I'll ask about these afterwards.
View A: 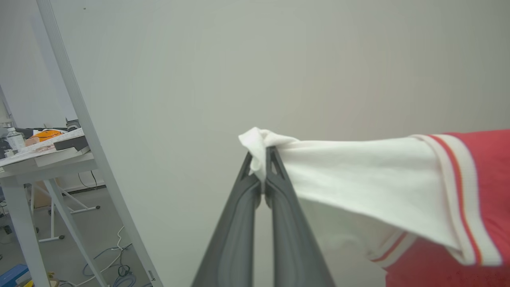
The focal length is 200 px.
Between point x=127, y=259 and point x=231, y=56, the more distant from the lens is point x=127, y=259.
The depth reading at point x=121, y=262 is 1052 mm.
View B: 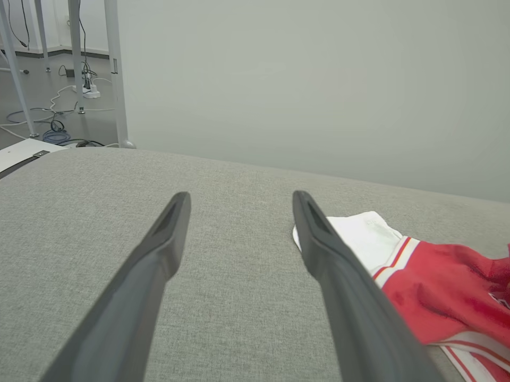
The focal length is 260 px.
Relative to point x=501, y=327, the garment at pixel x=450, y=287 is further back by 43 mm.
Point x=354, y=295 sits 67 mm from the camera.
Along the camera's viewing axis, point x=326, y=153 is 693 mm out.
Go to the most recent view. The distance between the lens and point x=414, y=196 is 470 mm.
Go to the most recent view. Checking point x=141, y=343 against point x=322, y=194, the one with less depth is point x=141, y=343.
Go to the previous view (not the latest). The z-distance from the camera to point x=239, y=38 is 344 mm.
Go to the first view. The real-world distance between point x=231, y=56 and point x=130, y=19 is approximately 179 mm.
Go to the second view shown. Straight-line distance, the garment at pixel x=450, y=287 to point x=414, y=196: 236 mm.
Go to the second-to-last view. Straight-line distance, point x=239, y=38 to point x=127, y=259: 1325 mm.
